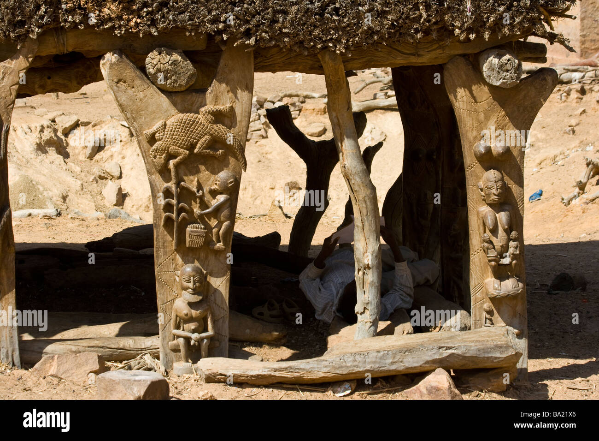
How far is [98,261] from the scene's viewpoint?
28.1 feet

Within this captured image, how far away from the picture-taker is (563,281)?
918cm

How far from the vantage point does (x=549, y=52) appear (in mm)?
18188

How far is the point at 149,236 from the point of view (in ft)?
32.3

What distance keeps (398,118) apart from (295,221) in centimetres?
880

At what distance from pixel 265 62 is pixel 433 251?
3.64m

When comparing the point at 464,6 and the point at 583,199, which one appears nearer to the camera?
the point at 464,6

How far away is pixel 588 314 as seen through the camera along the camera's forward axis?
321 inches

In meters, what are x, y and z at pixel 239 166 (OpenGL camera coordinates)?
(-0.51, 0.46, -5.79)

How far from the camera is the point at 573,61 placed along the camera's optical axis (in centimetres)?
1745

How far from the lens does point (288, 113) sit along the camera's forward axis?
9805 mm

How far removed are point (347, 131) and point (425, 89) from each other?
228cm

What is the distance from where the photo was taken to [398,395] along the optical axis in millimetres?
5492

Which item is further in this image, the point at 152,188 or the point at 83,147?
the point at 83,147

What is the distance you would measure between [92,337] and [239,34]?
313 cm

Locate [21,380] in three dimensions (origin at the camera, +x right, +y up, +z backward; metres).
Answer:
(-2.21, -1.27, -5.41)

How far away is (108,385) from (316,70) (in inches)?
126

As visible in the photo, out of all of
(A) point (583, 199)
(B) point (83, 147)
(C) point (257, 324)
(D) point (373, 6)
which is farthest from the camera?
(B) point (83, 147)

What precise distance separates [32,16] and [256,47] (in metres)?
1.75

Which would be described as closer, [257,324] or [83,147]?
[257,324]

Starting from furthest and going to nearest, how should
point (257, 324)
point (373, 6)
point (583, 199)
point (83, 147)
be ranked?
point (83, 147) → point (583, 199) → point (257, 324) → point (373, 6)

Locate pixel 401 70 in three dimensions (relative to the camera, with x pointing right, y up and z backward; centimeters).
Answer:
(122, 180, -816)
